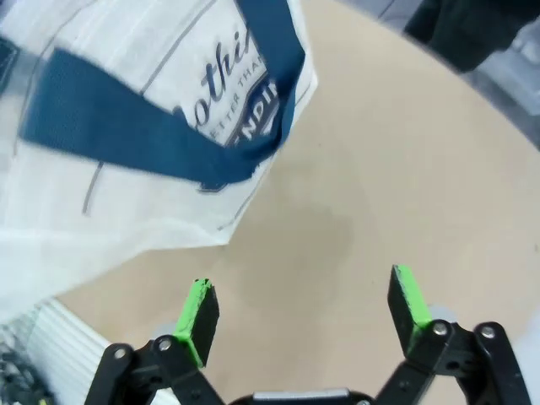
Input: Say the depth of point (400, 210). Use inches.
Output: 15.0 inches.
Input: distance point (394, 248) and point (400, 210)
Use inches.
Output: 2.0 inches.
Input: How far does the camera sit from point (439, 248)? Use inches.
Output: 15.0 inches.
Input: I'm trying to figure out how much farther back point (201, 258) is than point (105, 378). Any idea? Use inches.
Output: 11.6 inches.
Input: the depth at point (395, 248)? Use inches.
Output: 14.9 inches.
